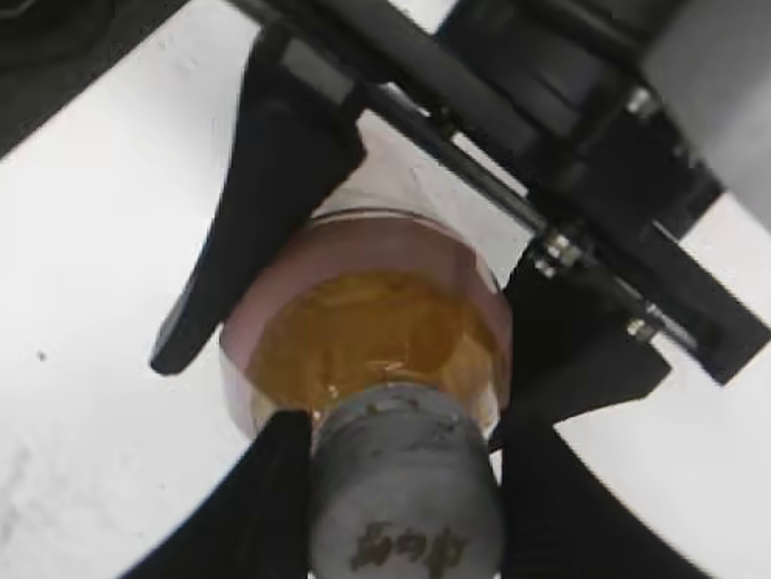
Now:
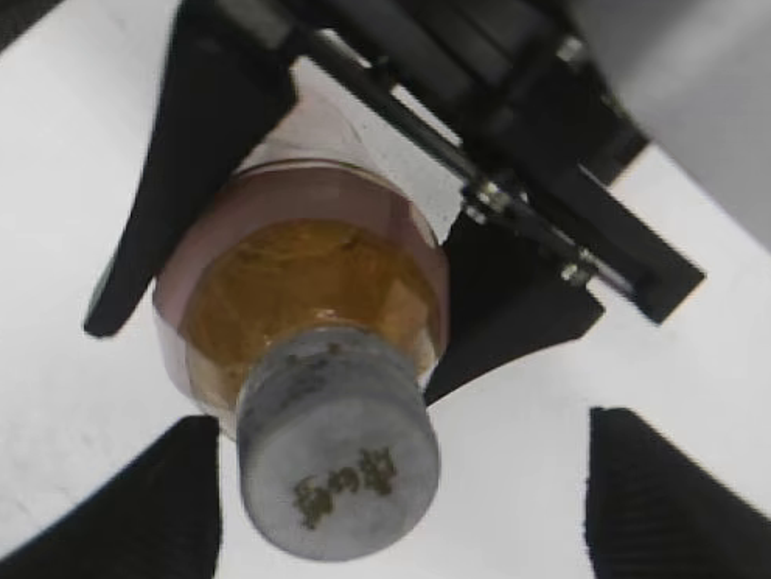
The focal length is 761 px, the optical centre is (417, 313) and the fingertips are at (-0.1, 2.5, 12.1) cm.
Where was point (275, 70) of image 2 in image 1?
[342, 125]
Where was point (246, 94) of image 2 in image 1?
[313, 148]
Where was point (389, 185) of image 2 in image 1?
[455, 235]
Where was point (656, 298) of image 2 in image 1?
[723, 356]
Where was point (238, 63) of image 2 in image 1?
[304, 119]
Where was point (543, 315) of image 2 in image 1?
[609, 369]
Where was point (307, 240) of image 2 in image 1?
[375, 289]
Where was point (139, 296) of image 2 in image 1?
[207, 336]
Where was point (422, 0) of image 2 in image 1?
[485, 55]
